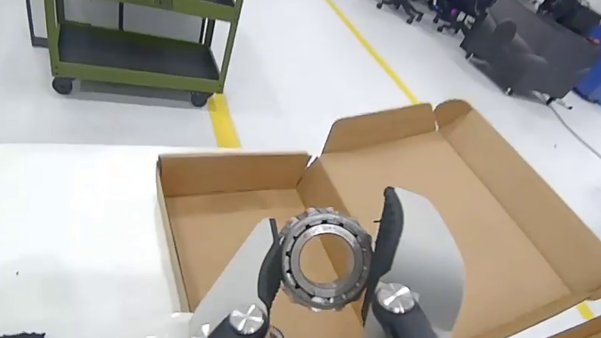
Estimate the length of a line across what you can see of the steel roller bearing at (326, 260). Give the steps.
Physical size: about 3.4 cm
Opposite edges: (324, 208), (328, 309)
Size in pixels = sqrt((328 - 324)^2 + (309 - 208)^2) = 101 px
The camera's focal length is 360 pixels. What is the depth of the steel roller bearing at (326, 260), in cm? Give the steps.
Depth = focal length * physical size / size in pixels = 360 * 3.4 / 101 = 12.1 cm
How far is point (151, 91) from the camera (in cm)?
151.5
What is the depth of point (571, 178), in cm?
232.3
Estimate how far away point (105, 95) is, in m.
1.409
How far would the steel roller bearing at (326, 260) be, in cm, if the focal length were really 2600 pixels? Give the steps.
Depth = focal length * physical size / size in pixels = 2600 * 3.4 / 101 = 87.5 cm
